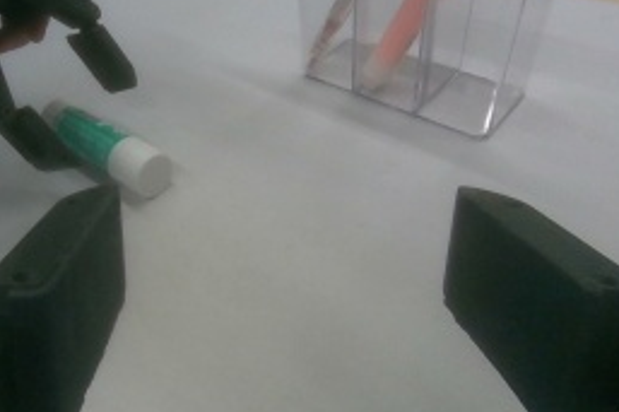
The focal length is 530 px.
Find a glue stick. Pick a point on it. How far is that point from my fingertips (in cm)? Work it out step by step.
Where the fingertips would meet: at (279, 213), depth ≈ 11.2 cm
Glue stick: at (116, 152), depth ≈ 27.9 cm
Forward = object depth − fingertip depth = 27.9 − 11.2 = 16.7 cm
Right of the fingertips ≈ -7.3 cm
Down from the fingertips ≈ -2.3 cm
Total distance = √(forward² + right² + down²) = √(16.7² + (-7.3)² + (-2.3)²) = 18.4 cm
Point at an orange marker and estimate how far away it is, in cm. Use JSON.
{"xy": [405, 20], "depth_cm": 27.2}
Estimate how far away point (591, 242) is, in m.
0.23
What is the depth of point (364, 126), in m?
0.31
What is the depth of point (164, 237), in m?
0.26
